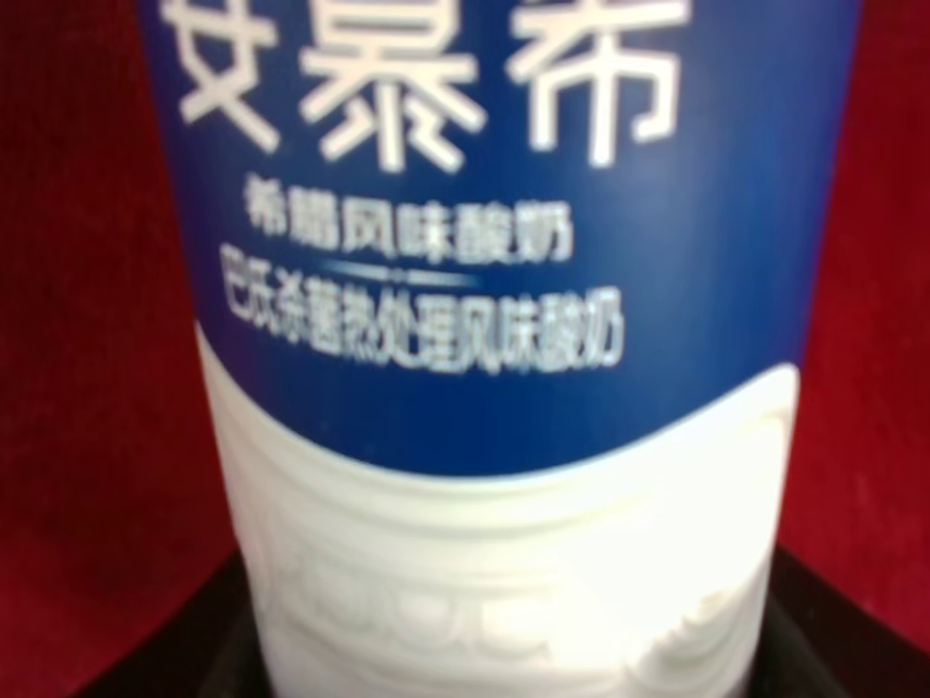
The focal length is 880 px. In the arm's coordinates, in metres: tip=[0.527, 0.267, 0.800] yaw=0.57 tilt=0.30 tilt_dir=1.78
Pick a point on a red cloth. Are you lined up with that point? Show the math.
Red cloth: pixel (114, 524)
Spot straight below the gripper: (455, 454)
Offset right in the image ≈ -0.065 m
Offset up in the image ≈ -0.009 m
Image right, in the arm's axes = (cos(yaw), sin(yaw)) = (cos(0.57), sin(0.57)) = (0.842, 0.540)
Image up, in the arm's axes = (-sin(yaw), cos(yaw)) = (-0.540, 0.842)
Move = offset right × image right + offset up × image up = -0.065 × (0.842, 0.540) + (-0.009) × (-0.540, 0.842) = (-0.050, -0.043) m
New position = tip + move = (0.527, 0.267) + (-0.050, -0.043) = (0.477, 0.224) m
Length of the move = √((-0.050)² + (-0.043)²) = 0.066 m
Lined up (within 0.02 m)? 0.066 ≥ 0.02, so no
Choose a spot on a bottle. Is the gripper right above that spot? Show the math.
Bottle: pixel (502, 239)
Spot straight below the gripper: (455, 454)
Offset right in the image ≈ -0.007 m, ignoring height (the point only appears right of the landing spot because of the viewpoint)
Offset up in the image ≈ 0.043 m
Image right, in the arm's axes = (cos(yaw), sin(yaw)) = (cos(0.57), sin(0.57)) = (0.842, 0.540)
Image up, in the arm's axes = (-sin(yaw), cos(yaw)) = (-0.540, 0.842)
Move = offset right × image right + offset up × image up = -0.007 × (0.842, 0.540) + 0.043 × (-0.540, 0.842) = (-0.029, 0.032) m
New position = tip + move = (0.527, 0.267) + (-0.029, 0.032) = (0.498, 0.299) m
Length of the move = √((-0.029)² + 0.032²) = 0.043 m
Lined up (within 0.02 m)? 0.043 ≥ 0.02, so no
